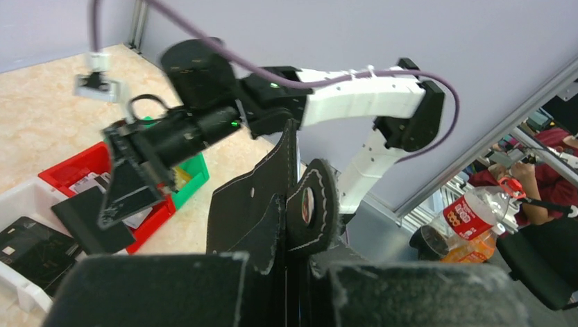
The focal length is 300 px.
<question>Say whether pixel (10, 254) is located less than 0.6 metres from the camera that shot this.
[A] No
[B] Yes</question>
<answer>[B] Yes</answer>
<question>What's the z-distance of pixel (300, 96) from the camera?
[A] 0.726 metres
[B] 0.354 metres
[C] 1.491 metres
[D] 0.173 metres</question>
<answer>[B] 0.354 metres</answer>
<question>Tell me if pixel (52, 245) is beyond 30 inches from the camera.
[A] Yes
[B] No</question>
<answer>[B] No</answer>
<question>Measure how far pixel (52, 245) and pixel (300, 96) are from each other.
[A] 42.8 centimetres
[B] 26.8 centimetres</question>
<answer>[A] 42.8 centimetres</answer>
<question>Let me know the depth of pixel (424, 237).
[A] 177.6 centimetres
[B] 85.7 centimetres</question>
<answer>[B] 85.7 centimetres</answer>
